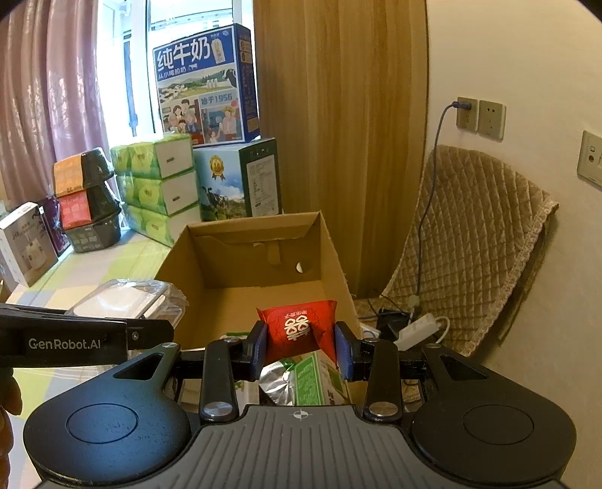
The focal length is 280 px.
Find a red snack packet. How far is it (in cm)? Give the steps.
Position in the image: (291, 325)
Endpoints: (297, 304), (297, 354)
Apparent span = 354 − 304 = 50 px
Physical span ≈ 2.6 cm
Depth = focal length × physical span ÷ apparent span = 280 × 2.6 ÷ 50 = 14.6 cm
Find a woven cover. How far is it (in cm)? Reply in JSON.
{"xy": [484, 228], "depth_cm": 52.4}
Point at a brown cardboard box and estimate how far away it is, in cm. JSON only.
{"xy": [235, 267], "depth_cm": 45.8}
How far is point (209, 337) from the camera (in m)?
0.390
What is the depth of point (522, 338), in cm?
49.1
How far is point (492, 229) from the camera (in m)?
0.498
